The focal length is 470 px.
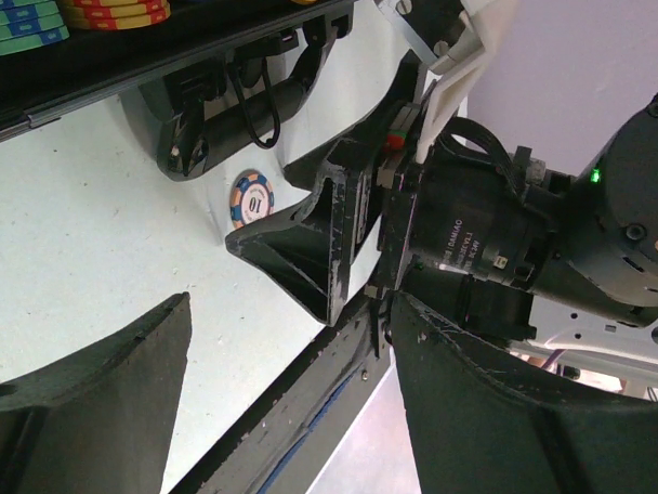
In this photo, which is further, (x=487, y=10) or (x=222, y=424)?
(x=222, y=424)

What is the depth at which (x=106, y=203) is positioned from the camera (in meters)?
0.202

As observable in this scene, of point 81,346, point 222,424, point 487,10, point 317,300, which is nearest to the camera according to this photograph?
point 487,10

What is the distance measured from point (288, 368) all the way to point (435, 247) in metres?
0.197

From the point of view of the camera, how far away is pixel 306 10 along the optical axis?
0.228m

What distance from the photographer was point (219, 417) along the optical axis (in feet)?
0.976

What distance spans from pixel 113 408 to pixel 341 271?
13.8cm

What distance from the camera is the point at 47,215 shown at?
0.587ft

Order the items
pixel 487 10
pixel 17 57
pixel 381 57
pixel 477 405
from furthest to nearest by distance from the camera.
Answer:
1. pixel 381 57
2. pixel 487 10
3. pixel 17 57
4. pixel 477 405

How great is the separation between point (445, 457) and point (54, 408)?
75 mm

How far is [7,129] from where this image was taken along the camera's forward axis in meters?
0.116

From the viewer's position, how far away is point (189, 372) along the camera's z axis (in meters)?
0.267

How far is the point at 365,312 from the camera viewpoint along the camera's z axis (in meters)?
0.475

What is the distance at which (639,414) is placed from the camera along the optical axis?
0.045m

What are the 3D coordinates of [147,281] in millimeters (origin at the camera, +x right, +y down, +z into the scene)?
(-92, 17, 229)

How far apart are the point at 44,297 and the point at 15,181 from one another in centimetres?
4.9

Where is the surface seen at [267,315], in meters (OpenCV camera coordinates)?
(-0.044, 0.049, 0.330)

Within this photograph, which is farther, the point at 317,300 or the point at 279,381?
the point at 279,381

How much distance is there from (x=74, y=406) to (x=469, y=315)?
478 millimetres

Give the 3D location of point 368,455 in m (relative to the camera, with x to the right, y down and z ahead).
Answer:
(0.045, 0.244, 0.549)

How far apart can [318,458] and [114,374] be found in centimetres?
38.8

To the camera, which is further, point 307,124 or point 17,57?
point 307,124

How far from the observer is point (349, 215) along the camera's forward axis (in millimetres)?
185
